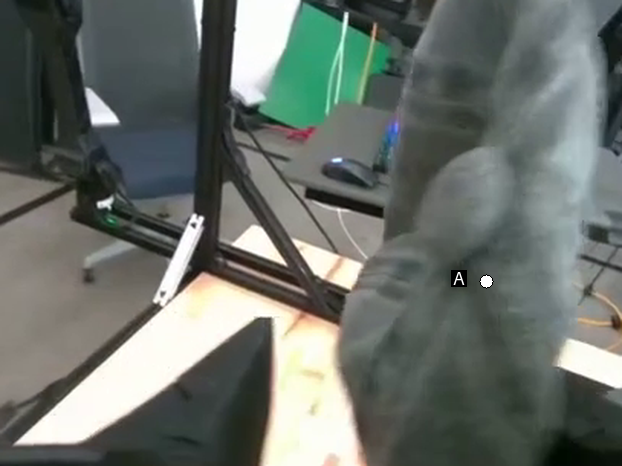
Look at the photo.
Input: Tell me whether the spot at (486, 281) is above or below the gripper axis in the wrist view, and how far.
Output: Up: 2.7 cm
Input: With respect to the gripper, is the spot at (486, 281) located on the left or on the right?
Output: Right
